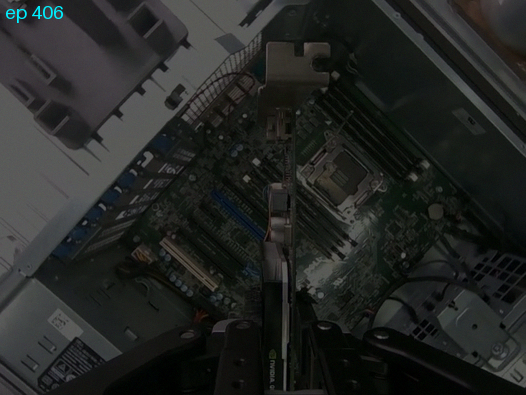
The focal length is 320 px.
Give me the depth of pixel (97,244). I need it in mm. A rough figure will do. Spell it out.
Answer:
Three hundred eleven millimetres.
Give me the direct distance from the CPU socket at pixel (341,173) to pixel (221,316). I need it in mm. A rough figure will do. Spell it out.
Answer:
Two hundred twenty-four millimetres.
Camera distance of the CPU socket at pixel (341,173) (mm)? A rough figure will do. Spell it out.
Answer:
Three hundred eighty-six millimetres.
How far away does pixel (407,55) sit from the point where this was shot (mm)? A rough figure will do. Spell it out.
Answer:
Two hundred sixty millimetres.
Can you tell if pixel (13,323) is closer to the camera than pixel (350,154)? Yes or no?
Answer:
Yes.
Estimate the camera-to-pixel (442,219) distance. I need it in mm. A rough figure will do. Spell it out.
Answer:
Three hundred ninety-five millimetres.
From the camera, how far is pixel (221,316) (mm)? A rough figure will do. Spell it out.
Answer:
Three hundred ninety millimetres.
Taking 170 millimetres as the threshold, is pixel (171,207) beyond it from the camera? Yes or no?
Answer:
Yes.
